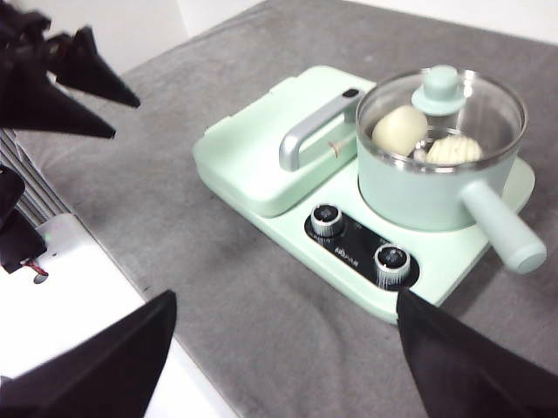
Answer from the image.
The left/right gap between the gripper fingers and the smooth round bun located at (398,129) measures 11.9 cm right.
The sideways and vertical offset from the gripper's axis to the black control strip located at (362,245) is 7.8 cm right and 11.0 cm down.
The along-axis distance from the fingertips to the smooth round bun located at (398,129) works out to 31.2 cm.
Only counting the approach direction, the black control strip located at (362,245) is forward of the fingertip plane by 25.8 cm.
